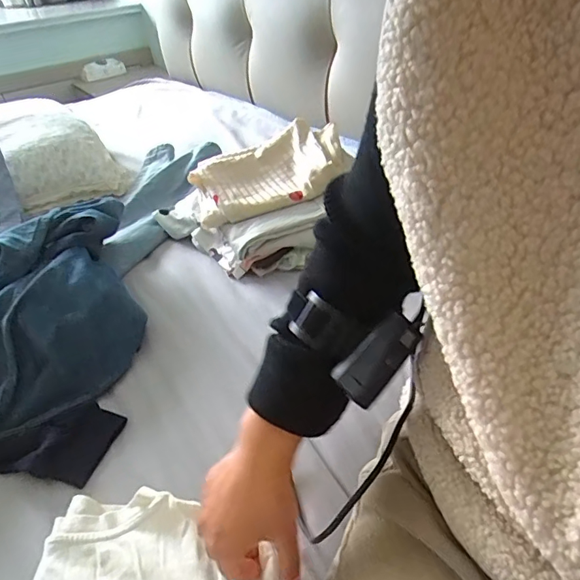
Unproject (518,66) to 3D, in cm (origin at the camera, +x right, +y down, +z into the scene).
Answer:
(8.3, -8.1, 17.5)

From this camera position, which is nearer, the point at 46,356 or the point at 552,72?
the point at 552,72

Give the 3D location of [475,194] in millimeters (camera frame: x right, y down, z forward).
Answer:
(71, -36, 184)

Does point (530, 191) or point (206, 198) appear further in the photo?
point (206, 198)

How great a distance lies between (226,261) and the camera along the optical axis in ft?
2.634

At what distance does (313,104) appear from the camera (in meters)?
1.319

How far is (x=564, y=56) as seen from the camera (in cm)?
16.9

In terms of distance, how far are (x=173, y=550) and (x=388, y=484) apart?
0.672 ft

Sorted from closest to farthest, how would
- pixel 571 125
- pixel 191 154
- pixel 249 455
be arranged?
pixel 571 125
pixel 249 455
pixel 191 154

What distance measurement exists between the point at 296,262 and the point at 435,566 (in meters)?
0.526

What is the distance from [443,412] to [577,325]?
163 millimetres

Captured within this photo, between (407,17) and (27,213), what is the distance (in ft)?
3.223

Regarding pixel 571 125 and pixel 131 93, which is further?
pixel 131 93

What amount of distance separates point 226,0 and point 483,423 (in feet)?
4.567

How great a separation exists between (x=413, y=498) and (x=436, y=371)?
0.104 meters

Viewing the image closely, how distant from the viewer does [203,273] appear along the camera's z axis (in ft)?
2.581

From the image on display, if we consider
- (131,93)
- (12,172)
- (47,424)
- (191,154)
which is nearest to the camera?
(47,424)

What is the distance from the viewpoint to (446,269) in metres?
0.191

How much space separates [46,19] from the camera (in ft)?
6.720

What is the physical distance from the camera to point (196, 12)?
1.294 m

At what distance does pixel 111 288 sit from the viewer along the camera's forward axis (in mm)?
687

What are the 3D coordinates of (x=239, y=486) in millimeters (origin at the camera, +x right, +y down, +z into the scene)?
(-39, 152, 373)

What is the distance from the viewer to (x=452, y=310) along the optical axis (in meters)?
0.193
